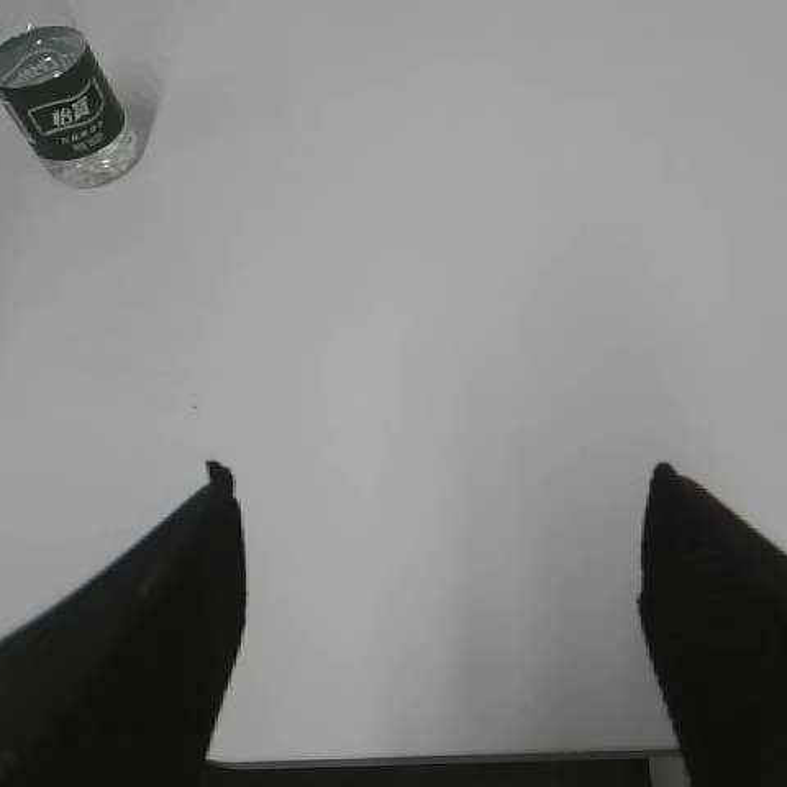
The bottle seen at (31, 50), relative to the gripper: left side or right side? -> Left.
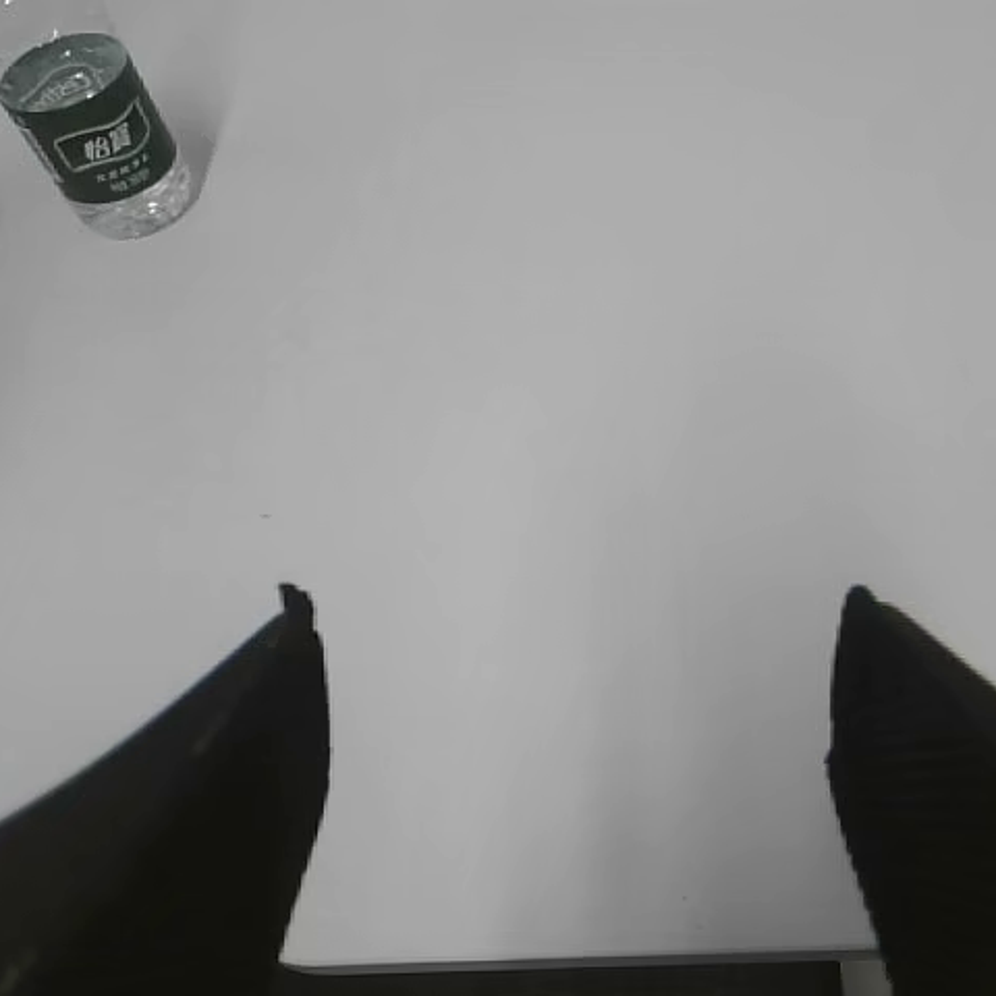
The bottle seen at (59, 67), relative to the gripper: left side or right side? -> Left.
